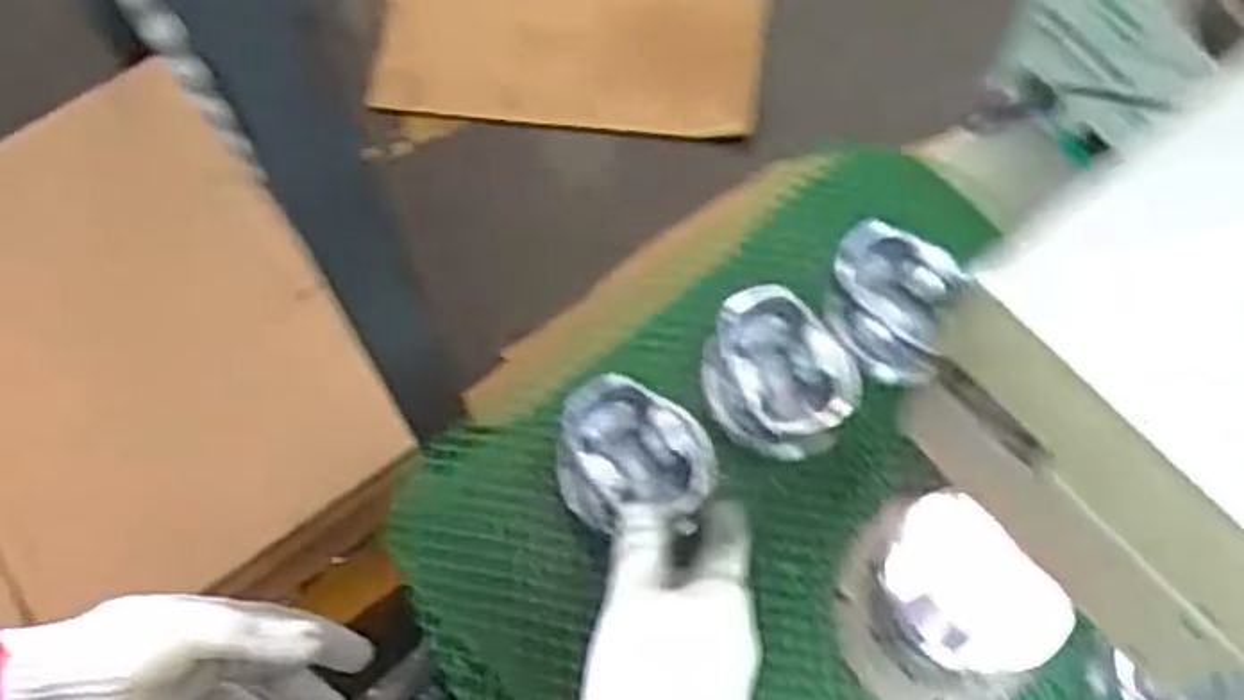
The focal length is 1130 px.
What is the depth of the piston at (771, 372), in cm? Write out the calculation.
Edges: (779, 284), (779, 460)
Actual span ≈ 9.8 cm
Span in the image = 460 − 284 = 176 px
Depth = focal length × actual span ÷ span in the image = 1130 × 9.8 ÷ 176 = 62.9 cm
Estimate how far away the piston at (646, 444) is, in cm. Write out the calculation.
Edges: (555, 455), (716, 455)
Actual span ≈ 8.7 cm
Span in the image = 716 − 555 = 161 px
Depth = focal length × actual span ÷ span in the image = 1130 × 8.7 ÷ 161 = 61.1 cm
